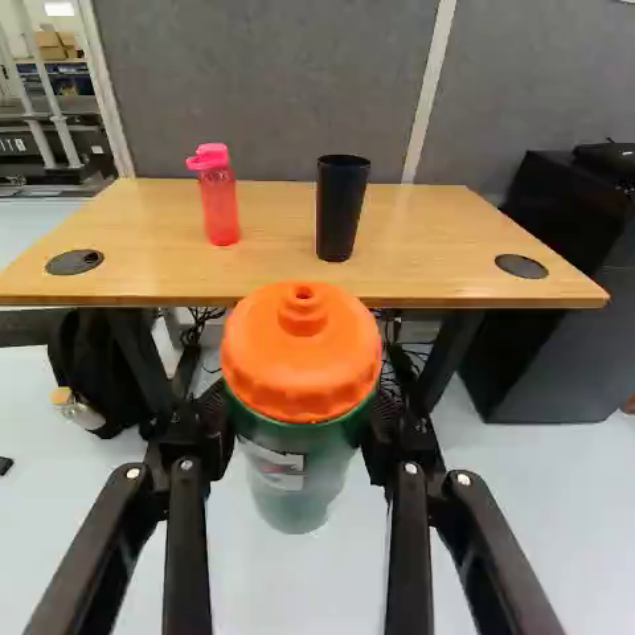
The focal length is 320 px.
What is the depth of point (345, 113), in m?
0.872
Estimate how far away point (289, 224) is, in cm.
72.5
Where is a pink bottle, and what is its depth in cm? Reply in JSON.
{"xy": [211, 162], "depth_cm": 52.2}
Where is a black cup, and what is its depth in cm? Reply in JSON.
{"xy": [343, 172], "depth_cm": 48.6}
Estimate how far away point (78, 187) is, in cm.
270.5
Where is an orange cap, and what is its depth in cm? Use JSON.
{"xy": [302, 349], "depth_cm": 11.9}
